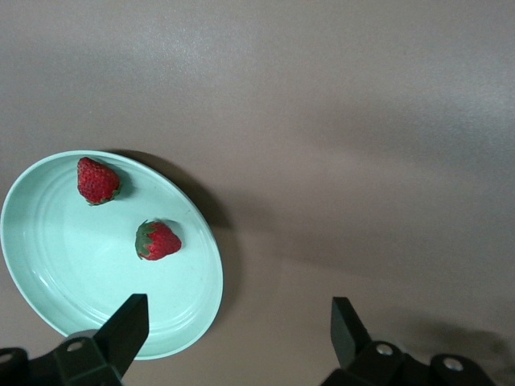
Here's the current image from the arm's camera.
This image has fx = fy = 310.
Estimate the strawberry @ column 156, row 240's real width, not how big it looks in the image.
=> 1.4 in.
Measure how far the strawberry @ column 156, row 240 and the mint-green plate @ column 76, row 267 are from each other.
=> 4.4 in.
